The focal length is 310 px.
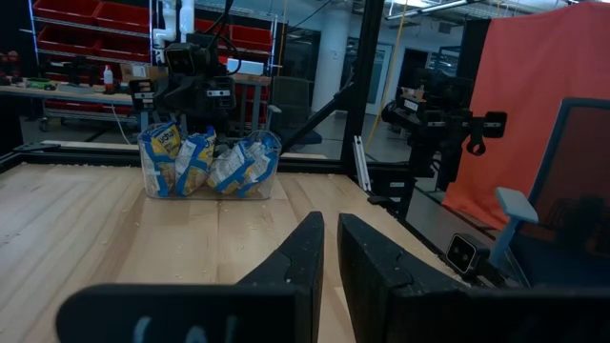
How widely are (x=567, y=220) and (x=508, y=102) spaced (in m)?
1.488

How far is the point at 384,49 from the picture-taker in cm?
474.7

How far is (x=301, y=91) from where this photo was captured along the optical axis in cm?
360.8

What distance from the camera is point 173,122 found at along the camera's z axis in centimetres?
60.0

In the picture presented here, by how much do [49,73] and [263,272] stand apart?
3827 mm

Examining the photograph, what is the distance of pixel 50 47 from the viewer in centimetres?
349.0

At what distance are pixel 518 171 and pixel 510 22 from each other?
1127 mm

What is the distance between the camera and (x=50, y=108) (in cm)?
350.6

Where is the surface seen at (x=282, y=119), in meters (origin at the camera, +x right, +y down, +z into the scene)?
(-0.282, -0.632, 3.543)

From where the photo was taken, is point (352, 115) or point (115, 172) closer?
point (115, 172)

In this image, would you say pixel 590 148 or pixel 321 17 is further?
pixel 321 17

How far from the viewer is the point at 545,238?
1.174 m

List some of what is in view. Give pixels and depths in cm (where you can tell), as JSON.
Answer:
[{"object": "clear bin", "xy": [206, 187]}, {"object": "bare wooden table", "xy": [113, 229], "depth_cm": 44.5}]

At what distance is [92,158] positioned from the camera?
67.3 cm

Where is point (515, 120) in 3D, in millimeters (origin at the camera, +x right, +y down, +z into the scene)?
(1544, -403, 2271)

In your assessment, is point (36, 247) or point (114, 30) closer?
point (36, 247)

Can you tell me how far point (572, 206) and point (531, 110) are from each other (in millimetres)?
1364

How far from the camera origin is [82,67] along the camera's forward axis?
2.833 meters
